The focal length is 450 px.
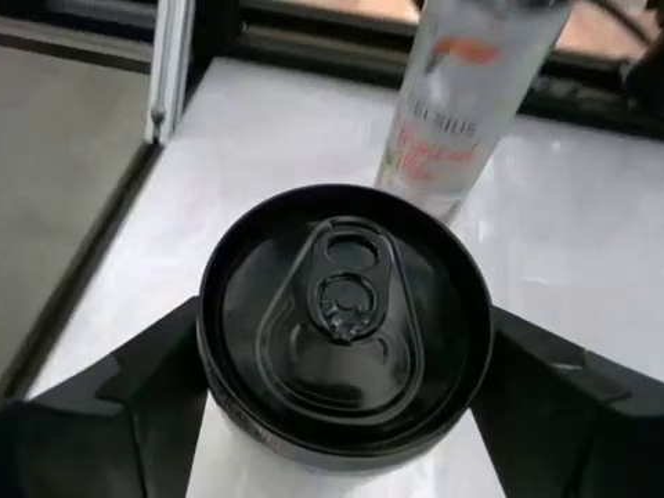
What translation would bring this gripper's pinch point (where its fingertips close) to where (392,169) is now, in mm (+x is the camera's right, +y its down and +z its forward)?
(34, -65, 159)

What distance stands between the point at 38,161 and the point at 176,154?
126.0 centimetres

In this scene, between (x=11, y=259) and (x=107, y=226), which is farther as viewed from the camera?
(x=11, y=259)

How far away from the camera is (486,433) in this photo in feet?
0.302

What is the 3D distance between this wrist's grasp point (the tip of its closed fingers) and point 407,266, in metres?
0.025

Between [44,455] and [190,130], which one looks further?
[190,130]

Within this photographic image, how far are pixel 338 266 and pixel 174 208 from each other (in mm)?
240

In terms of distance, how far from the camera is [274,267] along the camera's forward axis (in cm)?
9.1

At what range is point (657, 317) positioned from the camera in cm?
28.8

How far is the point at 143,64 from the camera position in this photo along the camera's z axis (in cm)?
37.2

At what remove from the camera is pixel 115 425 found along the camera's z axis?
55 mm

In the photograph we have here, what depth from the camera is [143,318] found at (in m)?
0.257

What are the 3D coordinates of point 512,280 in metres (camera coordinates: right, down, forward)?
(0.113, 0.020, 0.293)

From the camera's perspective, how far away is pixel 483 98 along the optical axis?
205 millimetres

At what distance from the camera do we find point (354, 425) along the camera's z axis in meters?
0.077

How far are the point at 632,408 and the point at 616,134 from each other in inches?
14.98

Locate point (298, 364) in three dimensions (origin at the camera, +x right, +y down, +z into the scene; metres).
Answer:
(-0.006, 0.021, 0.081)

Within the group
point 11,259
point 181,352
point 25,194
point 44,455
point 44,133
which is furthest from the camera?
point 44,133

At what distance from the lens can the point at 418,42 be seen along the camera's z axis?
0.208m

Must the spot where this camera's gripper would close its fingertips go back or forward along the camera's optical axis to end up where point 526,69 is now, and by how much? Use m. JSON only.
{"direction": "forward", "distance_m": 0.086}

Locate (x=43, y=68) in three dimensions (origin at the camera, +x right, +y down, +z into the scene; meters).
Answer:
(-1.035, -0.649, 1.518)

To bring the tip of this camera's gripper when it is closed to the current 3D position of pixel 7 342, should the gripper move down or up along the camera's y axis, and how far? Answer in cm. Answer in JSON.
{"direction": "down", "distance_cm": 3.5}

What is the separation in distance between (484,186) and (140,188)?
246 mm

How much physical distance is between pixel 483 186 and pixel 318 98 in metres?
0.147

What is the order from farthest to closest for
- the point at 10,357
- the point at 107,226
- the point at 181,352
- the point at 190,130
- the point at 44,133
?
the point at 44,133 → the point at 190,130 → the point at 107,226 → the point at 10,357 → the point at 181,352
